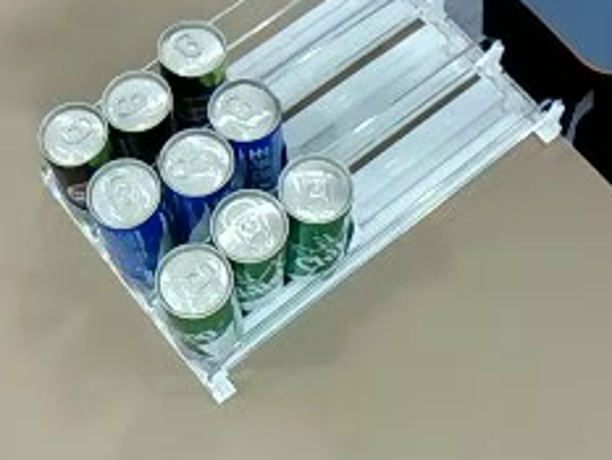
(1) Which direction should a lid resting on the blue beverage can located at [198, 166] be shifted in the image to cover the green can located at [316, 187] instead, left or right? Answer in JSON.
Solution: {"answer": "right"}
(2) If the arm was aimed at the green can located at [316, 187] but stopped at the blue beverage can located at [198, 166], on which side of its target did it miss, right or left? Answer in JSON.
Solution: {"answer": "left"}
